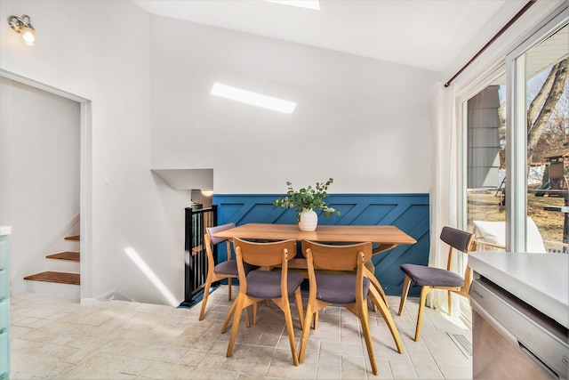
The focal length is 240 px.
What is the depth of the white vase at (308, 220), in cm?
228.5
